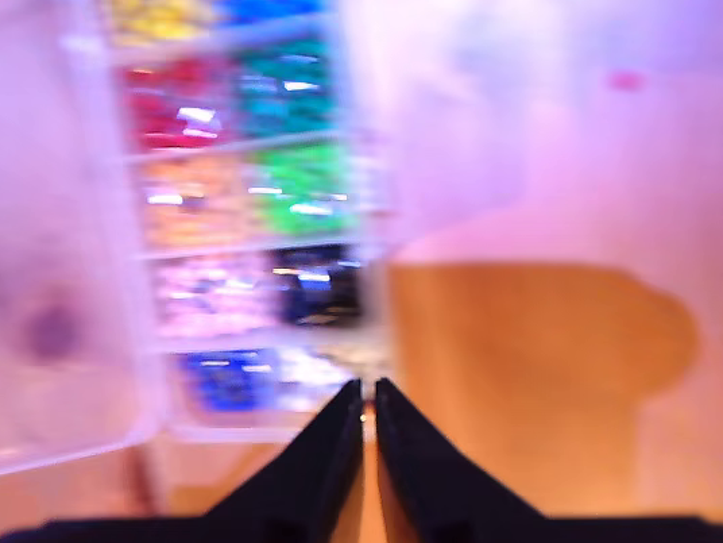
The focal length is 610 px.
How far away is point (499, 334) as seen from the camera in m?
0.16

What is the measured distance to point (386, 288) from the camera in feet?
0.54

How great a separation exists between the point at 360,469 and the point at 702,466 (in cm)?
9.3

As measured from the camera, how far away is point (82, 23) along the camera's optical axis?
0.17 meters

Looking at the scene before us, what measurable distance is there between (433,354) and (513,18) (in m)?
0.09

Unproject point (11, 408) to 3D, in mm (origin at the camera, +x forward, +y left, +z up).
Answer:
(198, 114, -45)

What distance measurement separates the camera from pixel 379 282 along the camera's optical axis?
0.525 ft

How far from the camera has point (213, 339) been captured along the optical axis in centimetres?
16.5

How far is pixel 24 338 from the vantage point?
7.52 inches

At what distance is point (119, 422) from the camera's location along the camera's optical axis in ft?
0.62

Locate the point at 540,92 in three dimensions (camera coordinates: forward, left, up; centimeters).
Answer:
(14.6, -4.2, 4.3)

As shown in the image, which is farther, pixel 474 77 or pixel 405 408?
pixel 474 77

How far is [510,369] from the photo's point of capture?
161 mm

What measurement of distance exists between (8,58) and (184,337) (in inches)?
3.74

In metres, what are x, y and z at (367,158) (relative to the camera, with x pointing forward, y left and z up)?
(0.156, -0.002, 0.029)

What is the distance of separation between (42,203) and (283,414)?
9.6cm

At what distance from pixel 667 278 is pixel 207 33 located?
125mm

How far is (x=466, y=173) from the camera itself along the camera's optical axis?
0.503 feet

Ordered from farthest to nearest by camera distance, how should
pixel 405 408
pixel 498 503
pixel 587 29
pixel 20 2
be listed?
pixel 20 2 > pixel 587 29 > pixel 405 408 > pixel 498 503

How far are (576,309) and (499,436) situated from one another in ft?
0.13

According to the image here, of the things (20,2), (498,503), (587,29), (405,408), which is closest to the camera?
(498,503)

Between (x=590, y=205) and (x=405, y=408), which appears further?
(x=590, y=205)

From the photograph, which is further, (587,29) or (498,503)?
(587,29)
